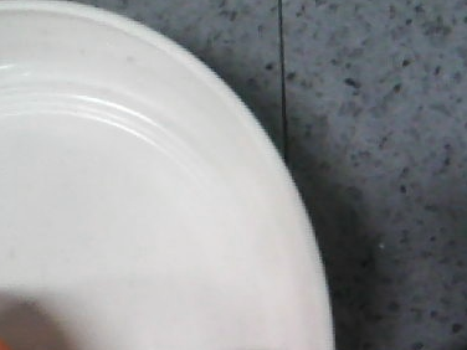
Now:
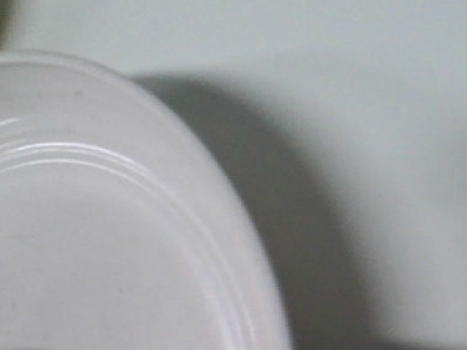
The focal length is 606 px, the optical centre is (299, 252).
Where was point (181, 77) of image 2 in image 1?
out of view
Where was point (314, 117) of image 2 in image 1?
out of view
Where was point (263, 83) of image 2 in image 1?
out of view
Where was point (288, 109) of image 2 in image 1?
out of view
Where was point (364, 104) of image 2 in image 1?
out of view
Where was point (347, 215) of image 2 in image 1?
out of view
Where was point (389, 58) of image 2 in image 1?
out of view
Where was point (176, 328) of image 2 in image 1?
out of view
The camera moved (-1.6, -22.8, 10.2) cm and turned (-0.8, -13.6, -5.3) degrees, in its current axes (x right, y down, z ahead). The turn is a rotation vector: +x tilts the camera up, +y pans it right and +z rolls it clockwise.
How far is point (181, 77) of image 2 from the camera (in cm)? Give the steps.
In image 1: out of view, so can't triangulate
Depth ≈ 17.8 cm
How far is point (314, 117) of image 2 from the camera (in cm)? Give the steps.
In image 1: out of view, so can't triangulate
Depth ≈ 15.2 cm
